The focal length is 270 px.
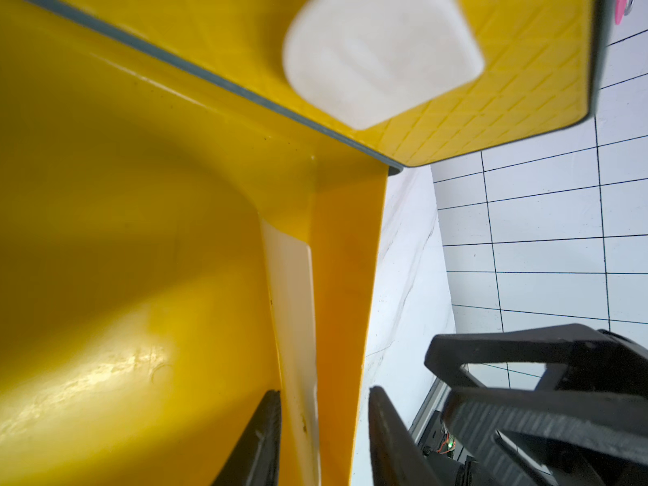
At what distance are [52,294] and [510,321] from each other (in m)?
0.715

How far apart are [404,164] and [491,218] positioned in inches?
20.75

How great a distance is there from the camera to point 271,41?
5.7 cm

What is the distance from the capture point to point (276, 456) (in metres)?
0.084

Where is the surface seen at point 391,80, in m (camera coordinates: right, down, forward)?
(0.015, -0.034, 0.061)

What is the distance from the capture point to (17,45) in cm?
8.6

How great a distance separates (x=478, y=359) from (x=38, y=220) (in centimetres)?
18.5

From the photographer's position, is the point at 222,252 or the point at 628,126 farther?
the point at 628,126

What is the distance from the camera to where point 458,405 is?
0.320 feet

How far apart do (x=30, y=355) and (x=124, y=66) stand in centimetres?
10.7

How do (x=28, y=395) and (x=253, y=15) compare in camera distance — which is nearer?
(x=253, y=15)

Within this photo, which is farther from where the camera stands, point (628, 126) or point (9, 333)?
point (628, 126)

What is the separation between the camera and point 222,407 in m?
0.151

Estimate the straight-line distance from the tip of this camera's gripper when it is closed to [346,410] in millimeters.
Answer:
79

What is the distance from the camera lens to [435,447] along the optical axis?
0.497 metres

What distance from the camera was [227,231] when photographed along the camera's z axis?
5.79 inches

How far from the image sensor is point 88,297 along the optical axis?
105 mm

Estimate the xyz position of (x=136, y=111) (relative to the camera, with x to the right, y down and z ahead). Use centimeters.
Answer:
(-7.8, -5.1, 11.2)

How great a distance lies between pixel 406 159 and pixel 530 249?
548 mm

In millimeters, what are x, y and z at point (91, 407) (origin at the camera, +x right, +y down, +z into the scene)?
(-94, 62, 107)

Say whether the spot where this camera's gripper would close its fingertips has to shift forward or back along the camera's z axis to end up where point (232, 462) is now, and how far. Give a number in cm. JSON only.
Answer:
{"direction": "back", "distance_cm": 3.2}

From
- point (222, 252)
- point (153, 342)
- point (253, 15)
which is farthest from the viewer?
point (222, 252)

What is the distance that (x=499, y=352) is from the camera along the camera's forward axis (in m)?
0.127

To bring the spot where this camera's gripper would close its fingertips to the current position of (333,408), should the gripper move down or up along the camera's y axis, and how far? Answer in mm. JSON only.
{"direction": "down", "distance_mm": 44}

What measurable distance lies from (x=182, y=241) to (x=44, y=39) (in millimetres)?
80

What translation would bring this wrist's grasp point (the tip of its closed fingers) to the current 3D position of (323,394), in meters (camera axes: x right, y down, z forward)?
(0.002, 0.039, 0.077)

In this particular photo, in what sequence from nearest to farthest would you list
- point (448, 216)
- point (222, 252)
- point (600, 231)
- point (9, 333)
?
point (9, 333)
point (222, 252)
point (600, 231)
point (448, 216)
